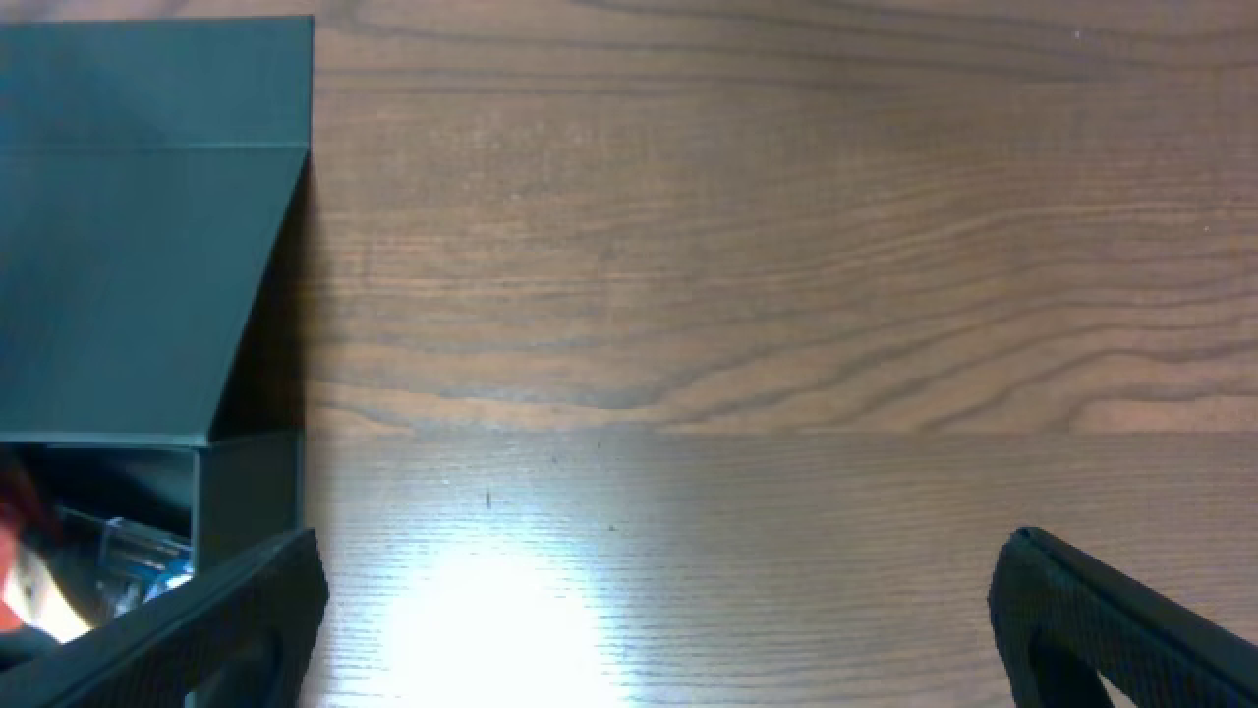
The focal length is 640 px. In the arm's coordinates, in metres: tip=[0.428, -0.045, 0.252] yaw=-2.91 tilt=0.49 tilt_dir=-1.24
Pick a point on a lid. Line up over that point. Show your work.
Lid: at (154, 109)
Spot straight below the gripper: (651, 439)
Gap right in the image: about -0.300 m
Gap up in the image: about 0.196 m
Image right, in the arm's axes = (cos(yaw), sin(yaw)) = (cos(-2.91), sin(-2.91)) = (-0.973, -0.230)
Image up, in the arm's axes = (-sin(yaw), cos(yaw)) = (0.230, -0.973)
Move = gap right * image right + gap up * image up = -0.300 * (-0.973, -0.230) + 0.196 * (0.230, -0.973) = (0.337, -0.122) m
New position = tip + move = (0.428, -0.045) + (0.337, -0.122) = (0.765, -0.167) m
Distance to move = sqrt(0.337^2 + (-0.122)^2) = 0.358 m
Lined up before the move (within 0.02 m)? 0.358 >= 0.02, so no
